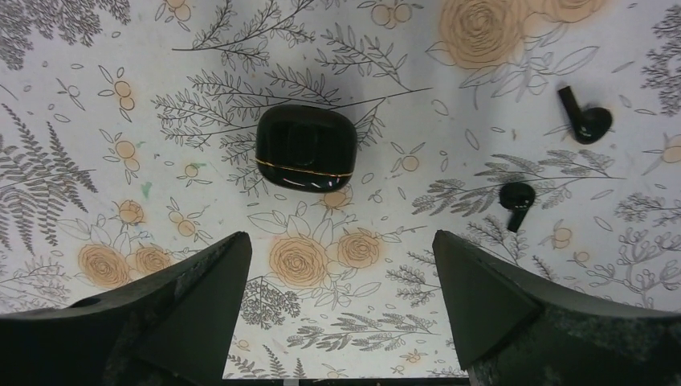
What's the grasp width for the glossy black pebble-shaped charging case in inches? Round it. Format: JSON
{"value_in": 2}
